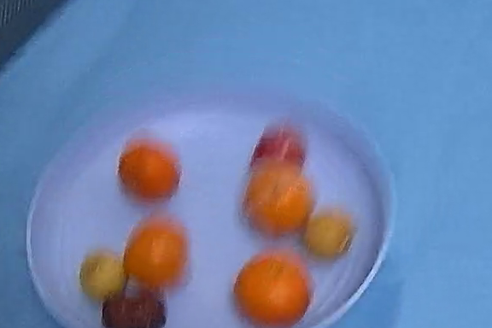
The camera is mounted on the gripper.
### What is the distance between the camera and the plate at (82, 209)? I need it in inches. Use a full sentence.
Looking through the camera, the plate at (82, 209) is about 13.6 in away.

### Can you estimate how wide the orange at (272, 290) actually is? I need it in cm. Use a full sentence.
For the orange at (272, 290), the width is 3.7 cm.

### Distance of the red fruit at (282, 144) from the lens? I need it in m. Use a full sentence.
In this image, the depth of the red fruit at (282, 144) is roughly 0.363 m.

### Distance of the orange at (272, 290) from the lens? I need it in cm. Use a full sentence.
The orange at (272, 290) is at a depth of 29.6 cm.

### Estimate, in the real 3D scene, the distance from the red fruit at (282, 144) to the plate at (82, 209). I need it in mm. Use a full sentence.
The direct distance between the red fruit at (282, 144) and the plate at (82, 209) works out to 122 mm.

